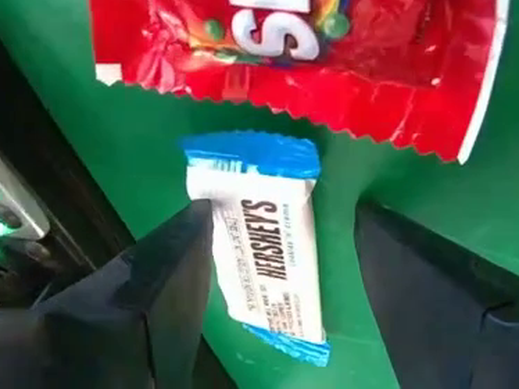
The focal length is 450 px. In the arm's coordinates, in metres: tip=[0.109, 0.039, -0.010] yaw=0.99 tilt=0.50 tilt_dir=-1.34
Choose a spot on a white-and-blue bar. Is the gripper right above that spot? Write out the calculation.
White-and-blue bar: at (264, 253)
Going straight down, the gripper lands at: (293, 216)
Gap right in the image ≈ -0.007 m
Gap up in the image ≈ -0.018 m
Image right, in the arm's axes = (cos(yaw), sin(yaw)) = (cos(0.99), sin(0.99)) = (0.549, 0.836)
Image up, in the arm's axes = (-sin(yaw), cos(yaw)) = (-0.836, 0.549)
Move = gap right × image right + gap up × image up = -0.007 × (0.549, 0.836) + (-0.018) × (-0.836, 0.549) = (0.011, -0.016) m
Goal = tip + move = (0.109, 0.039) + (0.011, -0.016) = (0.120, 0.023) m
Distance to move = √(0.011² + (-0.016)²) = 0.019 m
Lined up (within 0.02 m)? 0.019 < 0.02, so yes
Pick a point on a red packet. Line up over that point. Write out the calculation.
Red packet: at (304, 2)
Going straight down, the gripper lands at: (293, 216)
Gap right in the image ≈ 0.000 m
Gap up in the image ≈ 0.056 m
Image right, in the arm's axes = (cos(yaw), sin(yaw)) = (cos(0.99), sin(0.99)) = (0.549, 0.836)
Image up, in the arm's axes = (-sin(yaw), cos(yaw)) = (-0.836, 0.549)
Move = gap right × image right + gap up × image up = 0.000 × (0.549, 0.836) + 0.056 × (-0.836, 0.549) = (-0.047, 0.031) m
Goal = tip + move = (0.109, 0.039) + (-0.047, 0.031) = (0.062, 0.070) m
Distance to move = √((-0.047)² + 0.031²) = 0.056 m
Lined up to begin with (within 0.02 m)? 0.056 ≥ 0.02, so no
